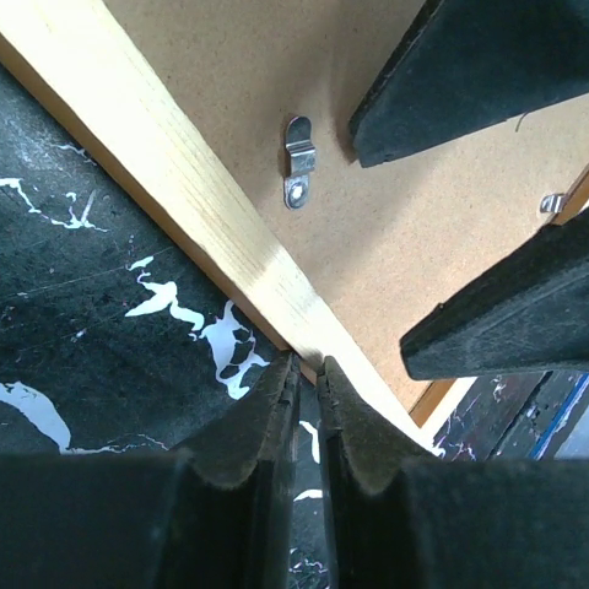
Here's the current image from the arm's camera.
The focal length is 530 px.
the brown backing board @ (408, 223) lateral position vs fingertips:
32 millimeters to the right
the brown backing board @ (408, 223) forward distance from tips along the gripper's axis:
44 millimeters
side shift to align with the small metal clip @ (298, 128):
1 millimeter to the left
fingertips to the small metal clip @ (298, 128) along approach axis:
27 millimeters
